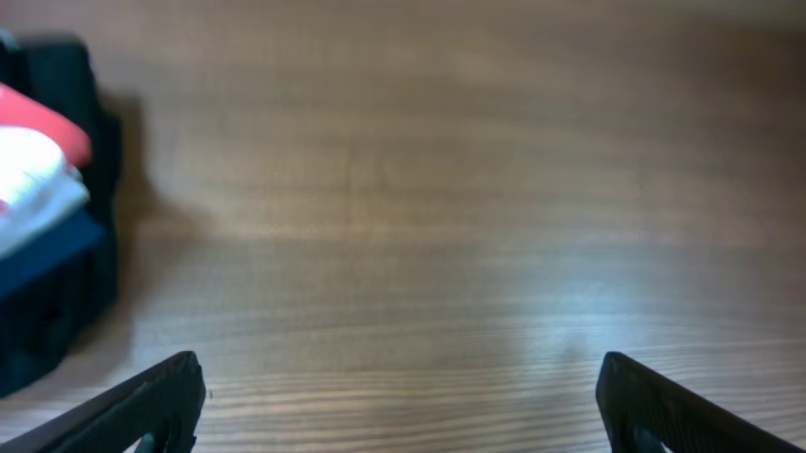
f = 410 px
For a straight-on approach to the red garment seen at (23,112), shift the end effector 7.9 in left and 1.3 in up.
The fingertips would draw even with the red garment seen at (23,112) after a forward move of 5.8 in.
